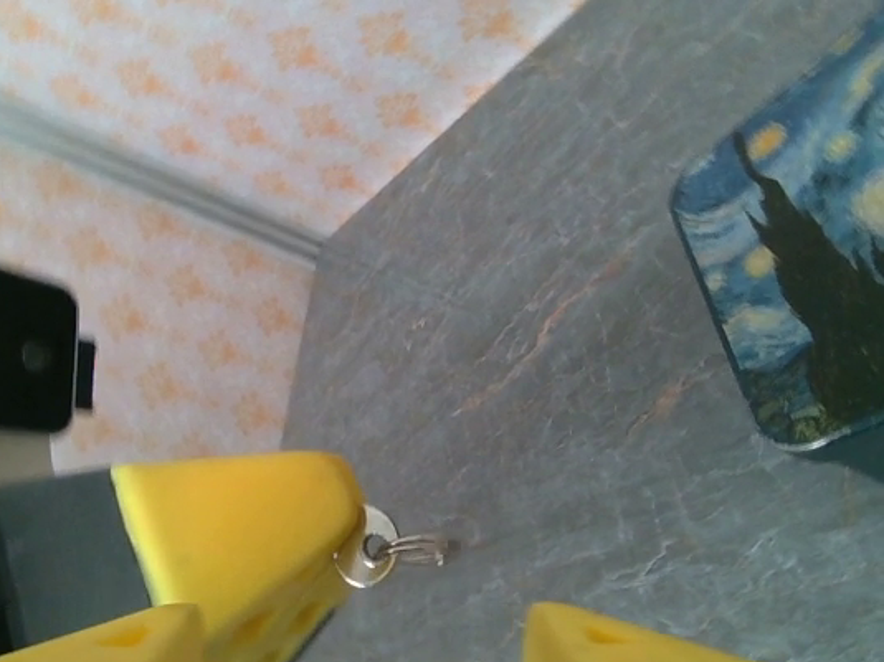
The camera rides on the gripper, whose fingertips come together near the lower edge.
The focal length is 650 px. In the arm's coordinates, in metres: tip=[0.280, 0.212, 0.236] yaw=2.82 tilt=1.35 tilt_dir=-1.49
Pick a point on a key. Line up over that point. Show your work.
Key: at (370, 555)
Going straight down, the gripper lands: right of the image
Gap right in the image ≈ -0.014 m
Gap up in the image ≈ 0.020 m
Image right, in the arm's axes = (cos(yaw), sin(yaw)) = (cos(2.82), sin(2.82)) = (-0.949, 0.316)
Image up, in the arm's axes = (-sin(yaw), cos(yaw)) = (-0.316, -0.949)
Move = gap right × image right + gap up × image up = -0.014 × (-0.949, 0.316) + 0.020 × (-0.316, -0.949) = (0.007, -0.023) m
Goal = tip + move = (0.280, 0.212) + (0.007, -0.023) = (0.287, 0.189) m
Length of the move = √(0.007² + (-0.023)²) = 0.024 m
Lined up before the move (within 0.02 m)? 0.024 ≥ 0.02, so no
